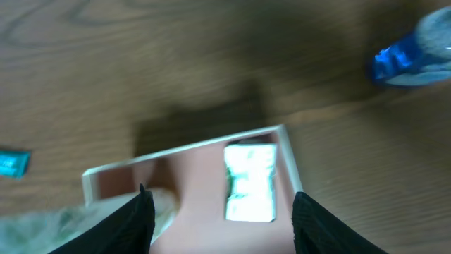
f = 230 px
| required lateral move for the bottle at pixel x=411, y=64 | right |
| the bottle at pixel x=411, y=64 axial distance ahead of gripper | 155 millimeters |
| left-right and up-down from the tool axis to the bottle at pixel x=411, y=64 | right by 182 millimeters; up by 34 millimeters |
